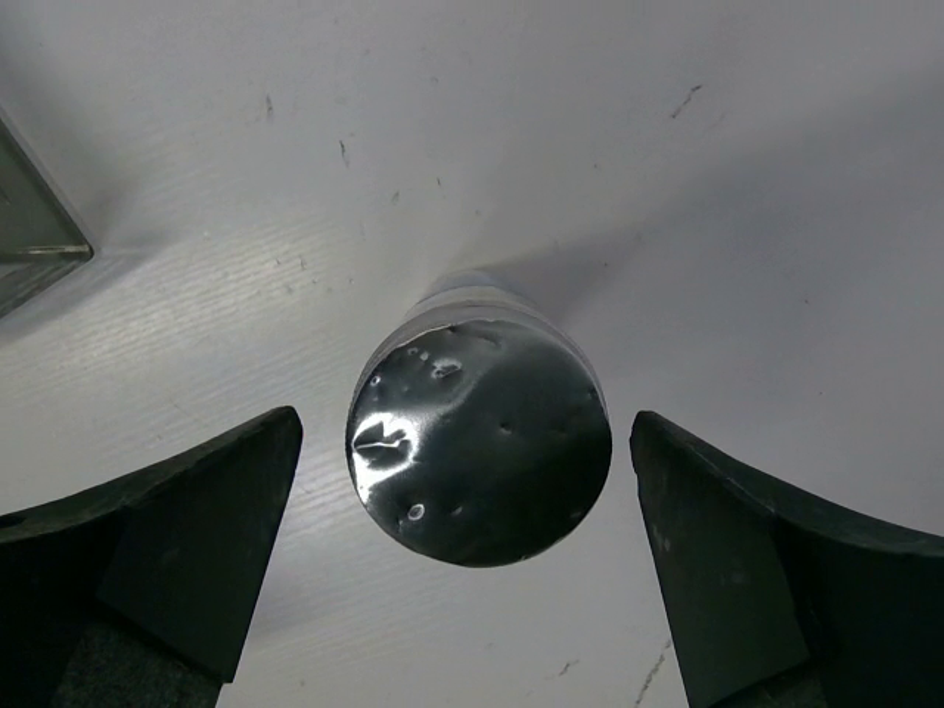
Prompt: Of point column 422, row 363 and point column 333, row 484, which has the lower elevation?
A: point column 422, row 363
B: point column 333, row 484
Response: B

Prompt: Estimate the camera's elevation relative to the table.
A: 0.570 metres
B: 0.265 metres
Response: B

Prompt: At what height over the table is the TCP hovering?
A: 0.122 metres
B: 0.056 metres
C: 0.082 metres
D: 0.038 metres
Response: A

